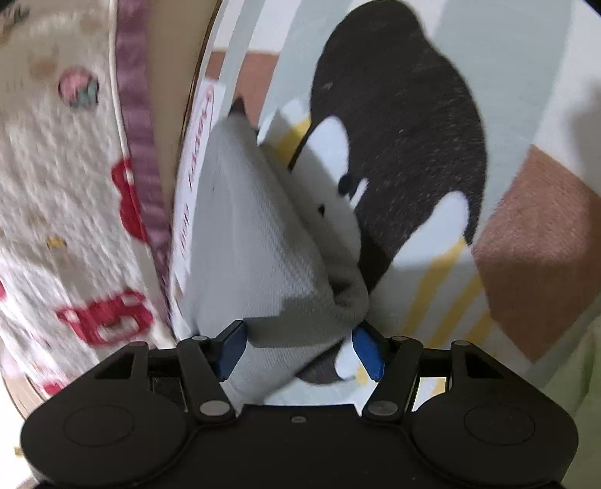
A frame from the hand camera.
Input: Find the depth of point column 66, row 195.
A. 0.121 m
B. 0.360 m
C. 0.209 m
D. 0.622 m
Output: B.
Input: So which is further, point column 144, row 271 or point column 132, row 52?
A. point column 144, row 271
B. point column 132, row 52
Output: A.
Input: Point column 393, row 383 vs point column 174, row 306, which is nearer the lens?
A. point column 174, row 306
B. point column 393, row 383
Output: B.
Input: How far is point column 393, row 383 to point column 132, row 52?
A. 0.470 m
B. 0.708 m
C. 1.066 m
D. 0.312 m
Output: A.
